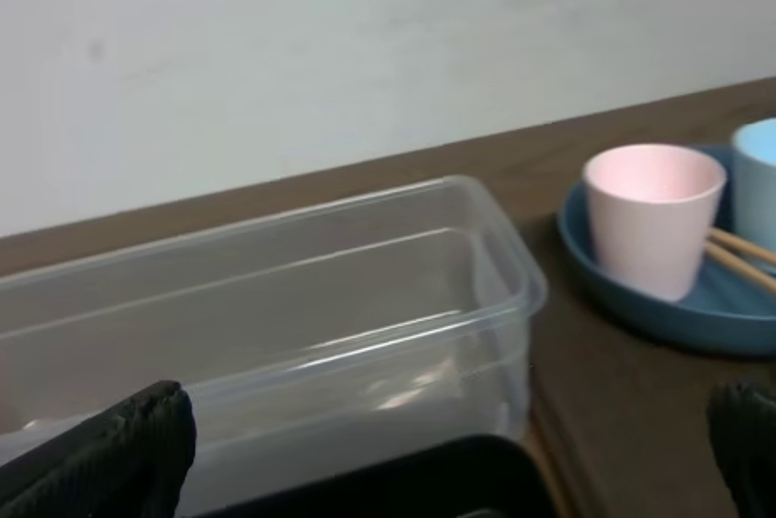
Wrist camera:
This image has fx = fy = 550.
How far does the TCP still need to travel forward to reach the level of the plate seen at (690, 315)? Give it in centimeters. 16.2
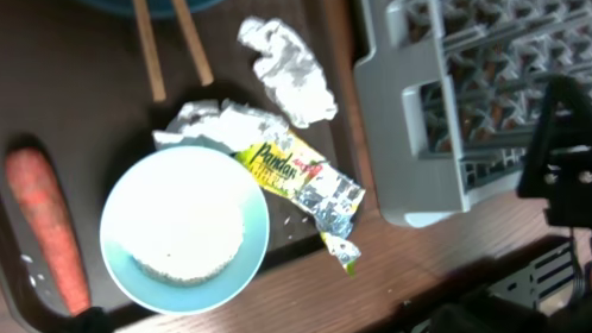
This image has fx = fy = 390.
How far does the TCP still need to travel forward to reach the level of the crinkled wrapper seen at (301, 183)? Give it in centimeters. 23.8
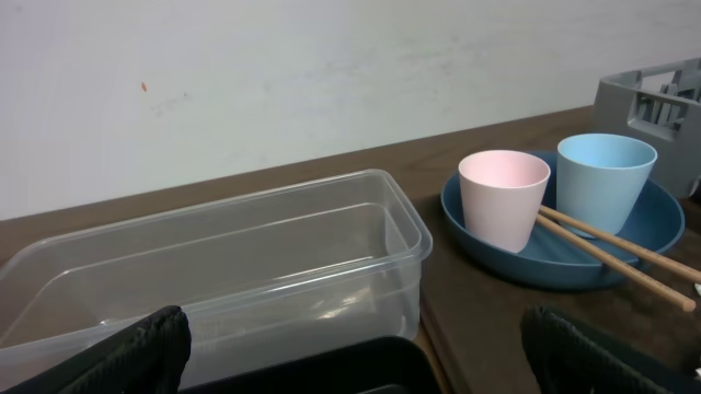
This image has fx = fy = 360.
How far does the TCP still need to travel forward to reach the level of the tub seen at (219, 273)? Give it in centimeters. 21.0
